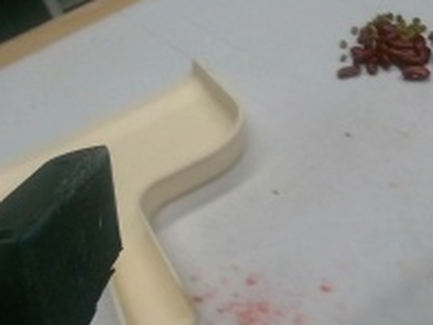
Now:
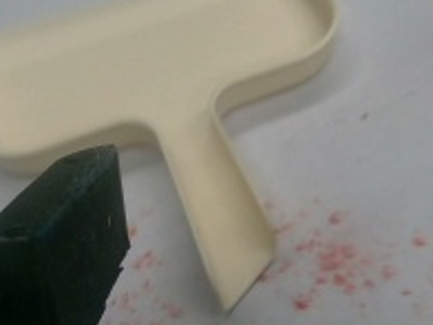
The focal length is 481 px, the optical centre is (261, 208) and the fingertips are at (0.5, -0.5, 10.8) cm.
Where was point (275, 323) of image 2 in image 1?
out of view
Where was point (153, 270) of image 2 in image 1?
out of view
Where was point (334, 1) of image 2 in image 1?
[238, 101]
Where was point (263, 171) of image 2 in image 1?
[189, 251]
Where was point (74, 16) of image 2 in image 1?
[34, 150]
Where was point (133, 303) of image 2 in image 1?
out of view
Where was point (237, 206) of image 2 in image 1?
[162, 284]
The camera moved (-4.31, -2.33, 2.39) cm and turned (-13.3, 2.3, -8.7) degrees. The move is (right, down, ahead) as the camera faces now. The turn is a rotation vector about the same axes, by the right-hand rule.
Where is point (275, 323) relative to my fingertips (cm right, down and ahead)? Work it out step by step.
In image 1: out of view, so can't triangulate
Estimated depth ≈ 17.1 cm
Right of the camera = (x − centre x) × depth ÷ focal length = (275 − 261) × 17.1 ÷ 481 = 0.5 cm
Down from the camera = (y − centre y) × depth ÷ focal length = (323 − 208) × 17.1 ÷ 481 = 4.1 cm
From the fingertips = (right, down, depth) − fingertips = (0.5, 4.1, 17.1) − (0.5, -0.5, 10.8) = (0.0, 4.6, 6.3) cm
If I closed now, would that point be between the fingertips? no
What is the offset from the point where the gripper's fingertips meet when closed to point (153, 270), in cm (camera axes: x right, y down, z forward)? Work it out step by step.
In image 1: out of view, so can't triangulate
Estimated depth ≈ 18.5 cm
Right of the camera = (x − centre x) × depth ÷ focal length = (153 − 261) × 18.5 ÷ 481 = -4.2 cm
Down from the camera = (y − centre y) × depth ÷ focal length = (270 − 208) × 18.5 ÷ 481 = 2.4 cm
From the fingertips = (right, down, depth) − fingertips = (-4.2, 2.4, 18.5) − (0.5, -0.5, 10.8) = (-4.7, 2.9, 7.7) cm
If I closed now, would that point be between the fingertips? no
